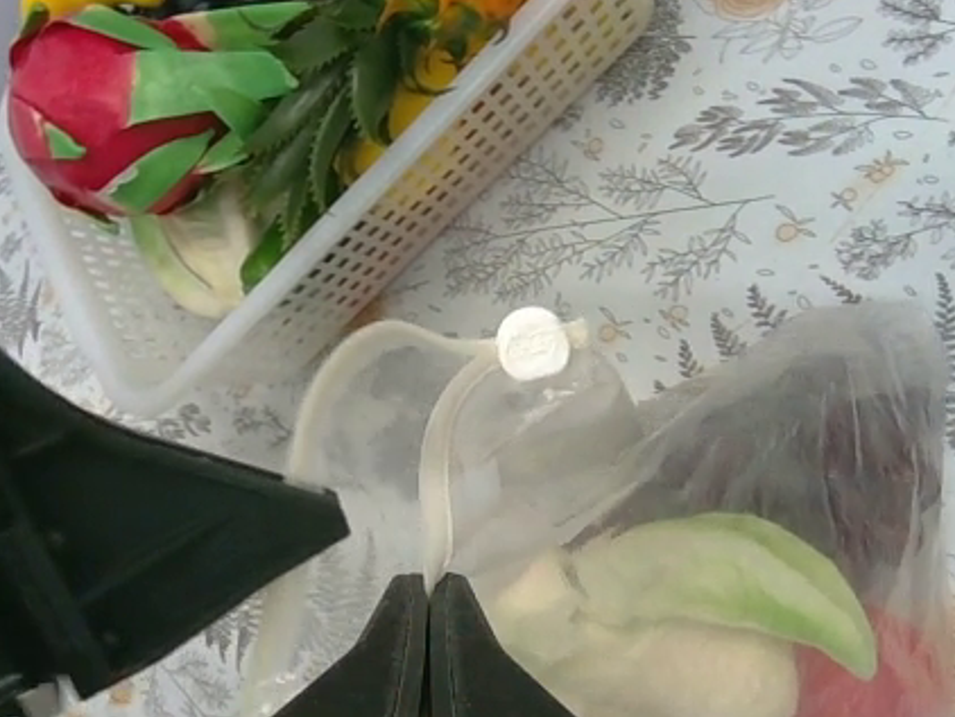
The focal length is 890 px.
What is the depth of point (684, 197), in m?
0.408
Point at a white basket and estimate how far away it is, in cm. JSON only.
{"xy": [150, 349], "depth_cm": 46.2}
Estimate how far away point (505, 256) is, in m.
0.453
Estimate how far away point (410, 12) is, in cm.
32.2
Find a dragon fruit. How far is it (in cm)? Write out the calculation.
Position in the image: (130, 109)
Endpoints: (157, 24), (162, 214)
Apparent size = √((162 - 157)² + (214 - 24)²) = 190 px
Real size ≈ 8.2 cm
Distance from the camera = focal length × real size / apparent size = 890 × 8.2 / 190 = 38.4 cm
